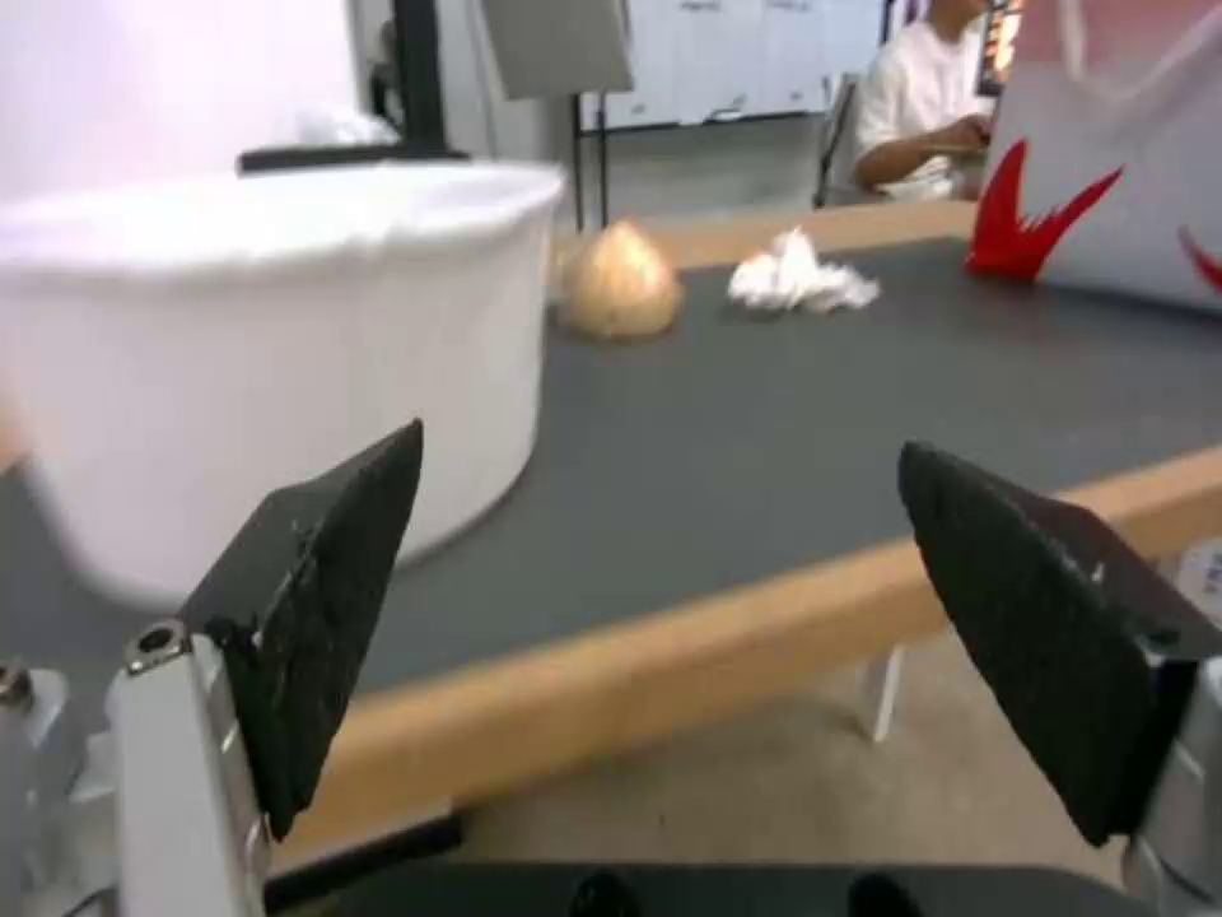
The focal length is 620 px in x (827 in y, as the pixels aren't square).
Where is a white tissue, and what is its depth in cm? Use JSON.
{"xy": [787, 278], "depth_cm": 45.7}
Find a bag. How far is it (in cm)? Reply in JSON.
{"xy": [1101, 195], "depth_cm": 44.2}
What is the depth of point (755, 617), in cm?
20.8
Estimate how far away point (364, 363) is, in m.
0.18
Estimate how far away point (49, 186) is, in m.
0.63
